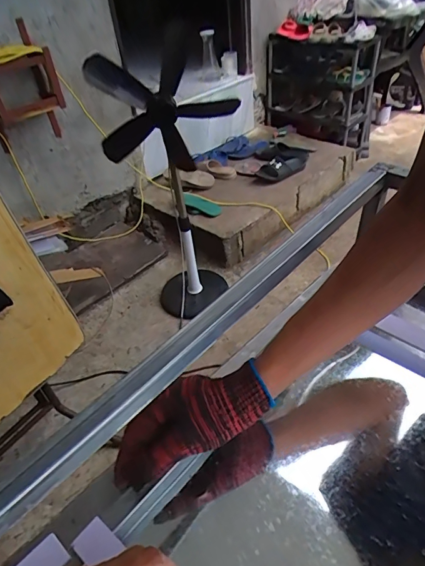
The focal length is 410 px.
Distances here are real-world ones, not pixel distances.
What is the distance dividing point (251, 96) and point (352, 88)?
21.74 inches

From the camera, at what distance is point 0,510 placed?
0.751ft

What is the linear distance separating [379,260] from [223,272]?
1368mm

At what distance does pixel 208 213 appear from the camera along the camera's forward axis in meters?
1.84

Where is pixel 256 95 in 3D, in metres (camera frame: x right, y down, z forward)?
(0.246, -1.044, 2.273)

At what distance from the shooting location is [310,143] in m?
2.15

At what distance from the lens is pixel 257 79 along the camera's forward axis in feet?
7.26

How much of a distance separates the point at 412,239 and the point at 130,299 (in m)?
1.41

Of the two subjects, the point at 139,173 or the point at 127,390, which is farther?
the point at 139,173

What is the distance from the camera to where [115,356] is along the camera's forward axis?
4.751 feet

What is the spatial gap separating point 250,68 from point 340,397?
204.3 cm

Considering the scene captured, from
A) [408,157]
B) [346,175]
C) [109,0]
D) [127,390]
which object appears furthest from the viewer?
[408,157]

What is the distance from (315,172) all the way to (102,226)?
41.58 inches

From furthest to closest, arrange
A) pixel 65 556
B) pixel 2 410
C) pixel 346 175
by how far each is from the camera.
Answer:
pixel 346 175 → pixel 2 410 → pixel 65 556

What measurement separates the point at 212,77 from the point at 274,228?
888 millimetres

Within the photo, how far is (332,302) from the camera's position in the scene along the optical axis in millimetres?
373

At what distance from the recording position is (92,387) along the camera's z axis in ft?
4.47

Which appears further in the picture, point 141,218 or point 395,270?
point 141,218

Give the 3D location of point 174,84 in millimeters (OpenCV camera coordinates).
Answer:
(-96, -499, 1022)

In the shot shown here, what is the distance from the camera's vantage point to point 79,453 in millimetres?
256

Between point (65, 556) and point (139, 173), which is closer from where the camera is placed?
point (65, 556)

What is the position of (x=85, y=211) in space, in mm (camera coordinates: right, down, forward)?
(-573, -324, 1845)

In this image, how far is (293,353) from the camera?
370 millimetres
